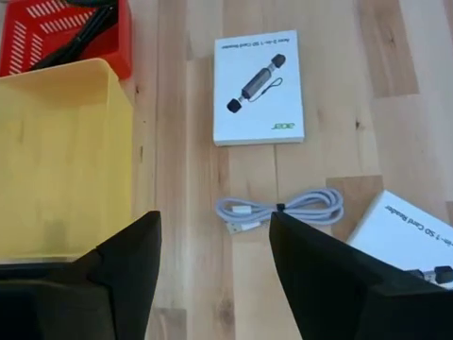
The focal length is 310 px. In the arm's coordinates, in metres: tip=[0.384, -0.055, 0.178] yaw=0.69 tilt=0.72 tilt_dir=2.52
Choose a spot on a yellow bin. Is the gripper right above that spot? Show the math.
Yellow bin: at (10, 187)
Where the gripper would land: (246, 260)
Gap right in the image ≈ -0.271 m
Gap up in the image ≈ 0.086 m
Image right, in the arm's axes = (cos(yaw), sin(yaw)) = (cos(0.69), sin(0.69)) = (0.771, 0.637)
Image up, in the arm's axes = (-sin(yaw), cos(yaw)) = (-0.637, 0.771)
Move = gap right × image right + gap up × image up = -0.271 × (0.771, 0.637) + 0.086 × (-0.637, 0.771) = (-0.264, -0.106) m
New position = tip + move = (0.384, -0.055) + (-0.264, -0.106) = (0.120, -0.161) m
Distance to move = √((-0.264)² + (-0.106)²) = 0.284 m
Lined up (within 0.02 m)? 0.284 ≥ 0.02, so no
